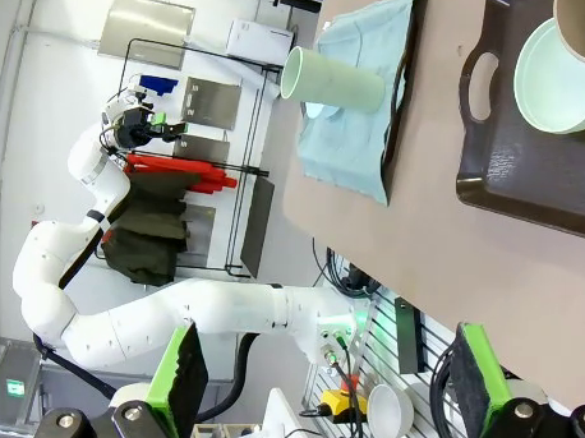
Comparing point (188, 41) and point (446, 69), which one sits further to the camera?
point (188, 41)

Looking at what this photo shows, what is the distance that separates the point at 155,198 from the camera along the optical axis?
13.574 feet

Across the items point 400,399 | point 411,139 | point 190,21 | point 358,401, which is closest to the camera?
point 411,139

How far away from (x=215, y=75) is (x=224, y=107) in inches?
12.57

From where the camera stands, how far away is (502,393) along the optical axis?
0.308 ft

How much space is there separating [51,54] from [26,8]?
21.33 inches

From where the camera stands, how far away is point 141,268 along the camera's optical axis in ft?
13.539

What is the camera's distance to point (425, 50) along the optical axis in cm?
64.3

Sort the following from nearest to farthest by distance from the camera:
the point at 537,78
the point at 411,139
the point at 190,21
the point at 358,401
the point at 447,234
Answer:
1. the point at 537,78
2. the point at 447,234
3. the point at 411,139
4. the point at 358,401
5. the point at 190,21

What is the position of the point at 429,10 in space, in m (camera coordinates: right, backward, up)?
(0.208, -0.641, 0.320)

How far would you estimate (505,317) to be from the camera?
453mm

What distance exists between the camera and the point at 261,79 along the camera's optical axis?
4.287 m

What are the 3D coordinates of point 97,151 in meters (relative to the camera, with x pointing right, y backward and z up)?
(-0.454, -1.007, 0.153)

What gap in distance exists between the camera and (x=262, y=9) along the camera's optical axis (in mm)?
4110

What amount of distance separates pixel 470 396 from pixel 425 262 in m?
0.507

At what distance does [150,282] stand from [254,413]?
60.07 inches

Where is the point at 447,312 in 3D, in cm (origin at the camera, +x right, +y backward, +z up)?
(19.0, -54.3, -11.6)

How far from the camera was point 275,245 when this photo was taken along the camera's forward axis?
379.9 cm

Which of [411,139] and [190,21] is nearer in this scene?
[411,139]

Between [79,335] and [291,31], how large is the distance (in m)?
3.888

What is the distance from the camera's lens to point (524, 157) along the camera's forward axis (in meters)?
0.448

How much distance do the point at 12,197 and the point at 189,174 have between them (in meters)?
1.845

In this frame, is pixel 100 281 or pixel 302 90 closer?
pixel 302 90
